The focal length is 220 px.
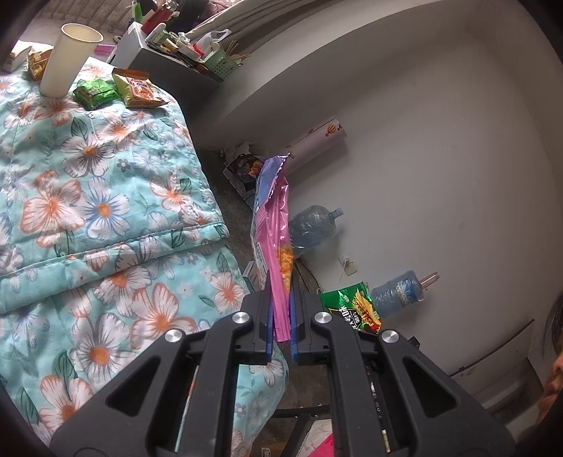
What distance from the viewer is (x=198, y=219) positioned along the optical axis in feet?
0.87

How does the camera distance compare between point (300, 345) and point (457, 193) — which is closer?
point (300, 345)

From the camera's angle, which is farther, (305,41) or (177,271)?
(305,41)

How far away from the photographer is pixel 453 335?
1.36 metres

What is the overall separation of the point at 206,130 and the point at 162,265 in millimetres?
1231

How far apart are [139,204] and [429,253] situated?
1.79 metres

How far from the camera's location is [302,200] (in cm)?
170.4

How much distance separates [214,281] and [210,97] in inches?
50.65

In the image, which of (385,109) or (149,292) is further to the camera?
(385,109)

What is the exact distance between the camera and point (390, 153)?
1416mm

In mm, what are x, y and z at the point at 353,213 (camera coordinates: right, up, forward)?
(533, 76, 1581)

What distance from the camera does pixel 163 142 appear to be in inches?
10.64

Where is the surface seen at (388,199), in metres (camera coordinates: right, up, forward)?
(0.788, 0.175, 1.476)

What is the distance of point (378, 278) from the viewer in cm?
158.1

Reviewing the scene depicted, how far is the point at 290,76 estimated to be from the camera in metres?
1.07

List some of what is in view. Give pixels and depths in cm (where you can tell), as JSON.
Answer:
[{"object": "orange packet", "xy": [139, 90], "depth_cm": 24.4}, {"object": "cluttered desk", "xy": [183, 53], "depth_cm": 70.9}, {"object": "green packet", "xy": [95, 92]}, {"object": "paper roll", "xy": [317, 141], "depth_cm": 136.9}, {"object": "floral quilt", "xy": [88, 211]}, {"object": "paper cup", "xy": [67, 60]}]

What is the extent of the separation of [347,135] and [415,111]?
0.61 meters

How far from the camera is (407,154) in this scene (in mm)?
1370
